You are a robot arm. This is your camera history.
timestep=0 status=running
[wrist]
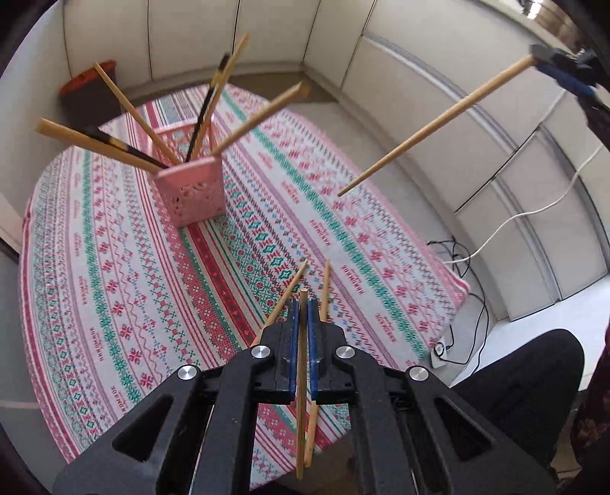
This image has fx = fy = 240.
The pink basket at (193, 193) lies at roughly 216mm from the camera.
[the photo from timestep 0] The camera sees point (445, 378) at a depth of 494mm.
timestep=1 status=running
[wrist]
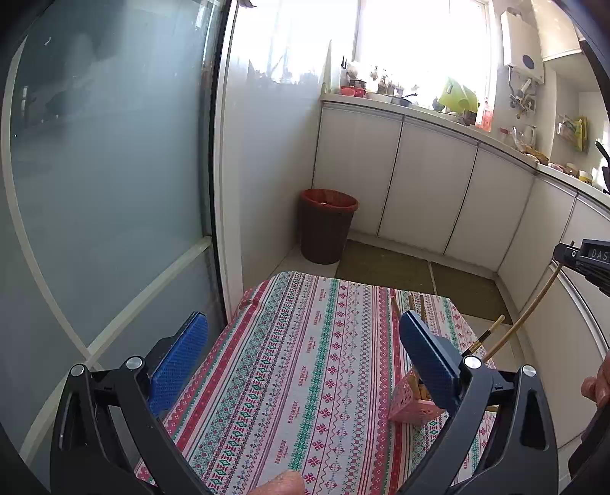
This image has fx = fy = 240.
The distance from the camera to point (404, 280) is 1062mm.
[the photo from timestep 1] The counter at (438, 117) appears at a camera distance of 829mm.
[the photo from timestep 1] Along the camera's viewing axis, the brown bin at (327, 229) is 1006mm out.
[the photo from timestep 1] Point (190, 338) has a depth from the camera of 89mm.
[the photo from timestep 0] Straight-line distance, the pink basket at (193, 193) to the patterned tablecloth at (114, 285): 147mm.
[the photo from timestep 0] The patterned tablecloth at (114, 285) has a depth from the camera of 205mm.
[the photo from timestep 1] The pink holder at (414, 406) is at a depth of 243mm.
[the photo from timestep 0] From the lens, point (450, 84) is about 467mm away.
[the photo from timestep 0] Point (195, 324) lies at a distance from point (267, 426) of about 128mm.
